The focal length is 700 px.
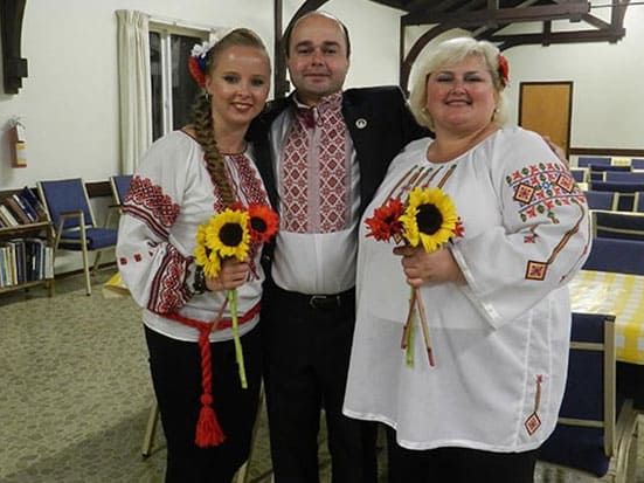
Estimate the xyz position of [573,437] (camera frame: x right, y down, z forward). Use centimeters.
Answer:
(68, 53, 187)

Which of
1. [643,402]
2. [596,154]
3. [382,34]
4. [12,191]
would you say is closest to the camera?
[643,402]

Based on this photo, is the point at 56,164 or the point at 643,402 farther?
the point at 56,164

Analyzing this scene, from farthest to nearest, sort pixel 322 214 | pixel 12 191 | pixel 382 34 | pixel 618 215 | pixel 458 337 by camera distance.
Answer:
pixel 382 34 > pixel 12 191 > pixel 618 215 > pixel 322 214 > pixel 458 337

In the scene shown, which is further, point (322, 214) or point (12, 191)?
point (12, 191)

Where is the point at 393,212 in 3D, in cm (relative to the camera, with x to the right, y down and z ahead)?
(14, -6, 138)

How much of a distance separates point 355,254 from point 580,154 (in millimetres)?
12689

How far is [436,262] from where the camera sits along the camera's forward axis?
1383mm

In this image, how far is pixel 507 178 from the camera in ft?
4.72

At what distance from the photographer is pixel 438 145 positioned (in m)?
1.61

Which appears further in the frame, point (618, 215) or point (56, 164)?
point (56, 164)

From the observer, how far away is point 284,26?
872cm

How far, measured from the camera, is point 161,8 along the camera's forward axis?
6.94 metres

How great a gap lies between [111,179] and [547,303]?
5.52 m

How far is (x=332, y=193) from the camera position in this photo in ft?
5.81

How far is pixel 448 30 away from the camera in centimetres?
1249

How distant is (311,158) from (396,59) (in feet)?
33.8

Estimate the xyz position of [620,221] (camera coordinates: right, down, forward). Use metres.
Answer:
(1.59, -0.11, 3.70)

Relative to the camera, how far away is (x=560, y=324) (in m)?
1.47

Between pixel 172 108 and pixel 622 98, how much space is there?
900 centimetres

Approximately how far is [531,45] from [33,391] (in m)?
12.0

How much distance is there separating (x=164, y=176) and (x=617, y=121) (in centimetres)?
1286

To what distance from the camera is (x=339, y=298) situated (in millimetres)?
1776
